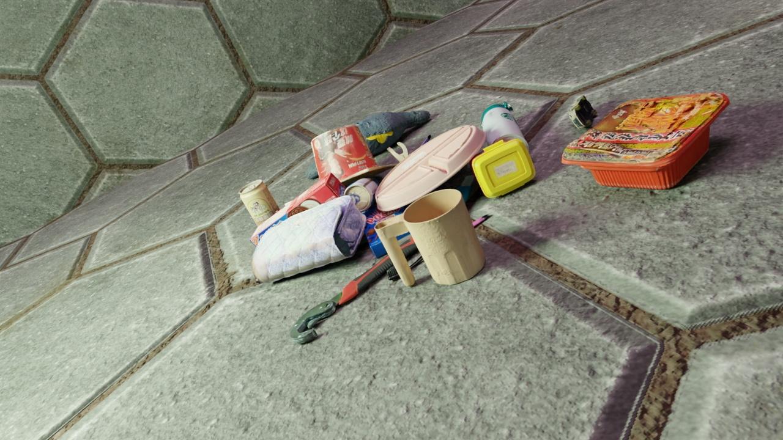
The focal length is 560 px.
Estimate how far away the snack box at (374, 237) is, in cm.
96.7
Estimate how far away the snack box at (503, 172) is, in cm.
92.1
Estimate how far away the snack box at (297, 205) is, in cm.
107.3
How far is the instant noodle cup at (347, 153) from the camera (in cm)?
120.3
